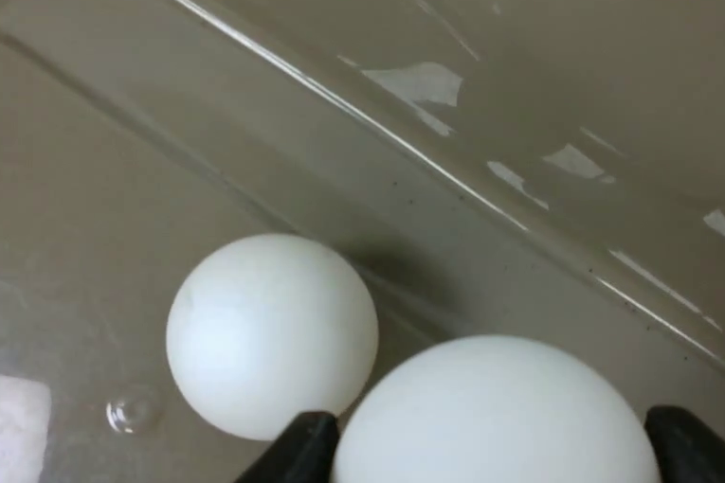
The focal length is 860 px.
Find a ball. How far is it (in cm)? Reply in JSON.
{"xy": [272, 333], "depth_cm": 15.3}
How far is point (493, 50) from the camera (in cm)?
15.3
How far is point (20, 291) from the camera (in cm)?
18.6
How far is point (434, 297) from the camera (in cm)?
19.0
